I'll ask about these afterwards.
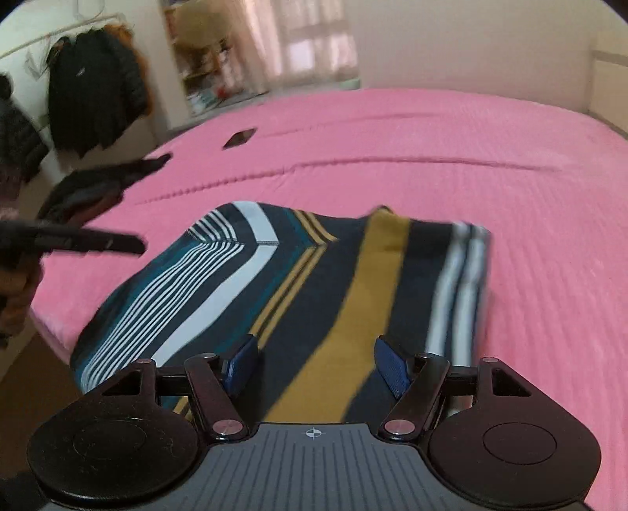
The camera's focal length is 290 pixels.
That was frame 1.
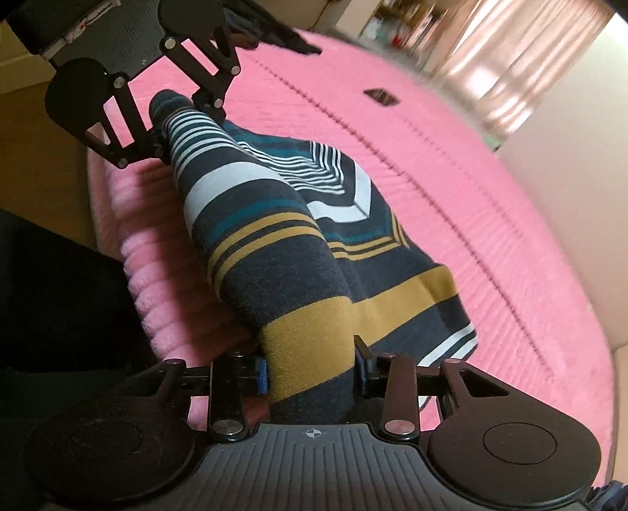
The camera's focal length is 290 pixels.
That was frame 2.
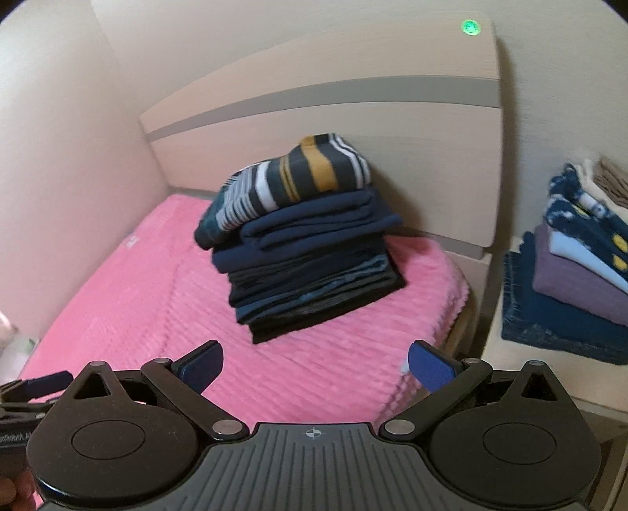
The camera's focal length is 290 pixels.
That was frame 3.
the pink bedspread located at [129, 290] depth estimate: 976 mm
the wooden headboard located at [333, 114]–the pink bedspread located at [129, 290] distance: 961 mm
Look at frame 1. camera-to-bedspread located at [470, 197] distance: 319 mm
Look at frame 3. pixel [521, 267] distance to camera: 452 mm
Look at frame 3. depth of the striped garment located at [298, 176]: 437 mm
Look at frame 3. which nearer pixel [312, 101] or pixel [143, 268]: pixel [312, 101]
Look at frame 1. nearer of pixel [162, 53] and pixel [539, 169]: pixel [539, 169]
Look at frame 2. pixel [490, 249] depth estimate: 496 mm
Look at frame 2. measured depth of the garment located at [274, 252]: 117 mm
